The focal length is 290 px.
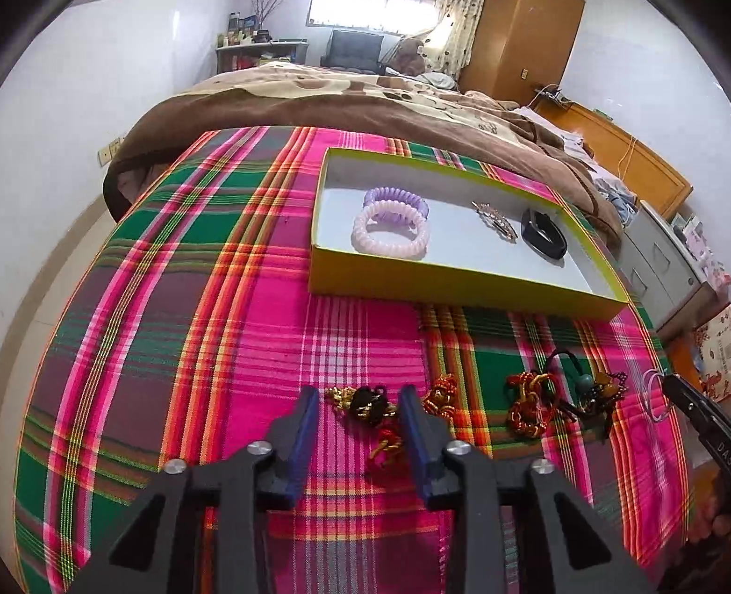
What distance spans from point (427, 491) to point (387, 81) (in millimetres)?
1518

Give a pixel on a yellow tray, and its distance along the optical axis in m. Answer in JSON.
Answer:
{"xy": [457, 283], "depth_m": 0.157}

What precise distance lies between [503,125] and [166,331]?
54.67 inches

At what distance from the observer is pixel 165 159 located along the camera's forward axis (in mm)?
531

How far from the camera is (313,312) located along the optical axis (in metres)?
0.15

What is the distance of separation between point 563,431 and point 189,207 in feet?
1.04

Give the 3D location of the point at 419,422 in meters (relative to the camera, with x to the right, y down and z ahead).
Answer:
(0.018, 0.042, 0.089)

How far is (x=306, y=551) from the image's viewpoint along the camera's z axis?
7.8 centimetres

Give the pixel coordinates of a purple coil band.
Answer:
(400, 196)

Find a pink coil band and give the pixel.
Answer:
[391,231]

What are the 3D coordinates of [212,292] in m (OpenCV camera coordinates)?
(-0.088, -0.004, 0.150)

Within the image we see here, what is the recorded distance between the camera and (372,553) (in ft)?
0.27

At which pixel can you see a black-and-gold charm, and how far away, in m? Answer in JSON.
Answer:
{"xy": [368, 404], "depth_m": 0.119}

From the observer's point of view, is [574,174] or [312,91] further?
[574,174]

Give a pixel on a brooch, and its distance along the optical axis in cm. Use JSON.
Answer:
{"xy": [495, 218], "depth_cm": 25.6}

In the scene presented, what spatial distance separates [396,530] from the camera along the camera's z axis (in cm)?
9.0

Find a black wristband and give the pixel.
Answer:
(543, 232)

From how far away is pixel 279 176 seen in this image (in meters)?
0.25

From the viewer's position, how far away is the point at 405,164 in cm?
25.0

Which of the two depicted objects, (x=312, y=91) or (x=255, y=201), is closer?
(x=255, y=201)

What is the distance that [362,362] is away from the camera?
140 millimetres

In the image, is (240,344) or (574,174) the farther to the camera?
(574,174)

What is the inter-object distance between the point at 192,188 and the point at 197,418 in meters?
0.21
